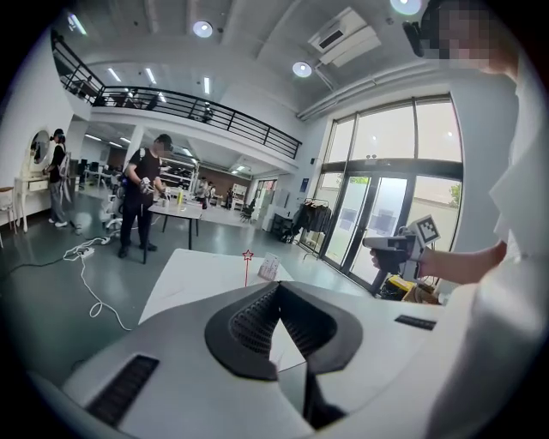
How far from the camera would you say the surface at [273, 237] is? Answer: Looks like 4.32m.
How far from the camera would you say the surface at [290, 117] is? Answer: Looks like 4.19m.
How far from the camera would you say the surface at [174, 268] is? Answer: Looks like 0.52m.
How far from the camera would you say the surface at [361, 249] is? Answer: Looks like 2.48m.
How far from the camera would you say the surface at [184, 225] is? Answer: Looks like 2.85m.
